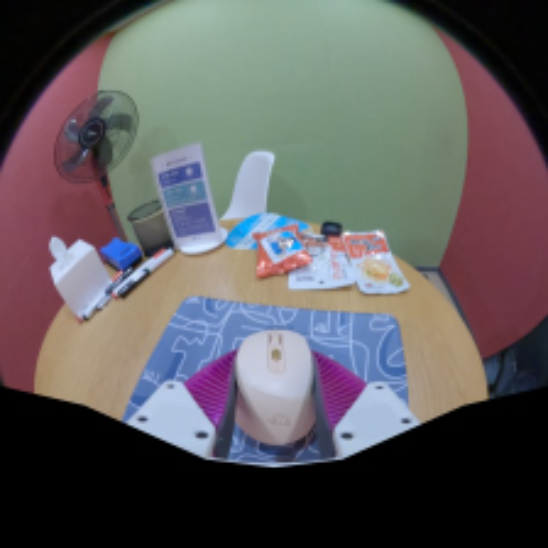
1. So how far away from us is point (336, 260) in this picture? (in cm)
From the lens, point (336, 260) is about 33.3 cm away.
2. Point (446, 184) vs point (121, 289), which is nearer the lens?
Comparing how far point (446, 184) and point (121, 289) are from the camera, the nearer is point (121, 289).
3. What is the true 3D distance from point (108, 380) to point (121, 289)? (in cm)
Point (121, 289) lies at a distance from point (108, 380) of about 17.3 cm.
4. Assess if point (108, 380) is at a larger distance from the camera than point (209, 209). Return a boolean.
False
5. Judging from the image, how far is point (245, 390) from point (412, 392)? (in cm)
Point (412, 392) lies at a distance from point (245, 390) of about 18.6 cm.
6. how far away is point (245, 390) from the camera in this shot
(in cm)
In this image, the depth of point (245, 390) is roughly 11.0 cm.
